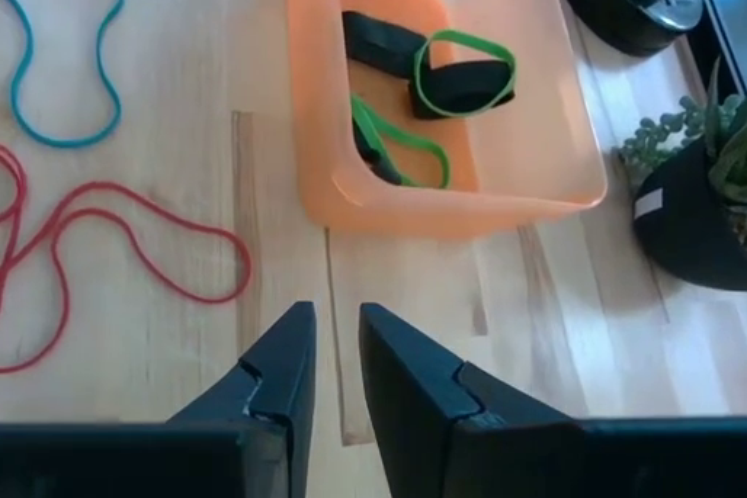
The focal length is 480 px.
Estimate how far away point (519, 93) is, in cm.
25.1
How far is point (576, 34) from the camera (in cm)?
35.1
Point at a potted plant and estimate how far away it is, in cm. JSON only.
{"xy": [704, 177], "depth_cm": 25.6}
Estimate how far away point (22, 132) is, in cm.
18.9
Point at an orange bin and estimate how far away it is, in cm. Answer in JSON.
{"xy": [397, 214], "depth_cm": 19.0}
